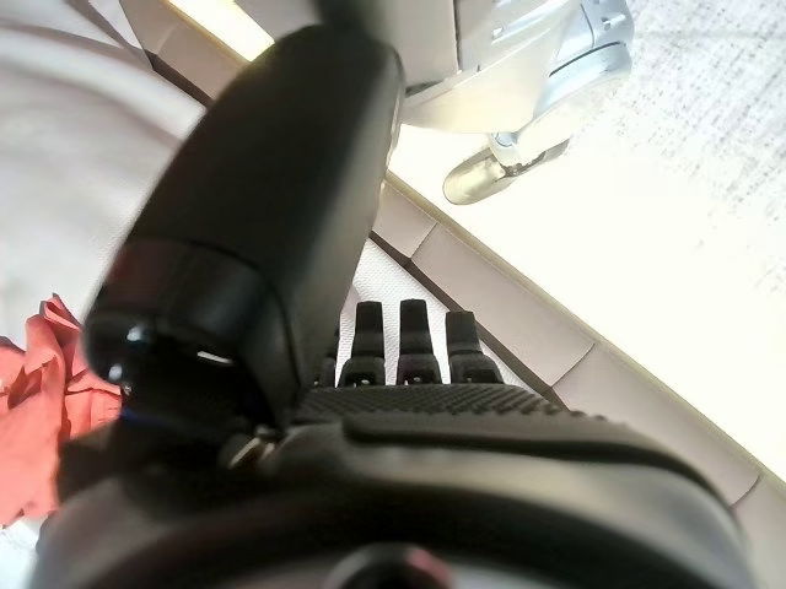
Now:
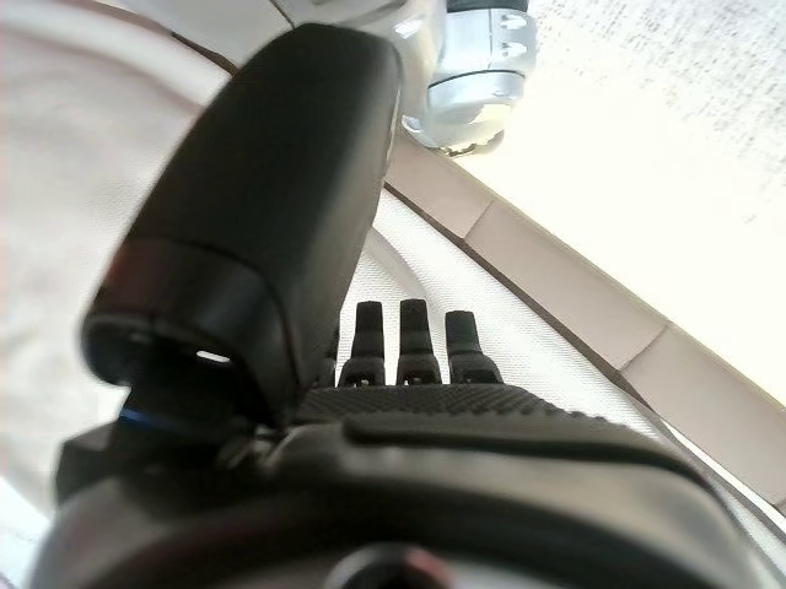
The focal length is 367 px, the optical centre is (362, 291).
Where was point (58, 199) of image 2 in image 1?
[31, 215]
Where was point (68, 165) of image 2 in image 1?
[41, 185]
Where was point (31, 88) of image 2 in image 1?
[13, 116]
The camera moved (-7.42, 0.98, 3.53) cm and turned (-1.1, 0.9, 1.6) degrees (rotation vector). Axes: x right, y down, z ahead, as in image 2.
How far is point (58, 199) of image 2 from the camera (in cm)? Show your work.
Match in image 1: (31, 215)
Lens distortion: small
Without the rotation = (31, 215) rotated by (1.1, -0.9, -1.6) degrees = (17, 216)
Shift in x = 17 - 58 = -41 px
Pixels from centre = 17 - 362 = -345 px
Depth = (focal length × move right - pixels from centre × move ahead) / shift = (367 × (-7.42) - (-345) × 3.53) / (-41) = (-2723.14 - (-1217.85)) / (-41) = -1505.29 / (-41) = 36.7 cm
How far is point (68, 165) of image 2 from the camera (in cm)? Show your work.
Match in image 1: (41, 185)
Lens distortion: small
Without the rotation = (41, 185) rotated by (1.1, -0.9, -1.6) degrees = (26, 185)
Shift in x = 26 - 68 = -42 px
Pixels from centre = 26 - 362 = -336 px
Depth = (focal length × move right - pixels from centre × move ahead) / shift = (367 × (-7.42) - (-336) × 3.53) / (-42) = (-2723.14 - (-1186.08)) / (-42) = -1537.06 / (-42) = 36.6 cm
